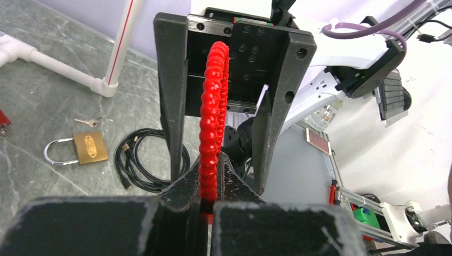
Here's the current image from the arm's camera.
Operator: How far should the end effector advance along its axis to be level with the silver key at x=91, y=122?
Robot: About 23.8 centimeters.
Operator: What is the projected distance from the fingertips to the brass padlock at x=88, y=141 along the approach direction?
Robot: About 18.3 centimeters.
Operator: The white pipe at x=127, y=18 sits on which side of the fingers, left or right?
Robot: Left.
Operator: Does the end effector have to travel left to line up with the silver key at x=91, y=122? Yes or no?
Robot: Yes.
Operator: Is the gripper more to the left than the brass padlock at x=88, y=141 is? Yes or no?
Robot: No.
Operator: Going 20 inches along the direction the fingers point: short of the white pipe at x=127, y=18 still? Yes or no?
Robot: No.
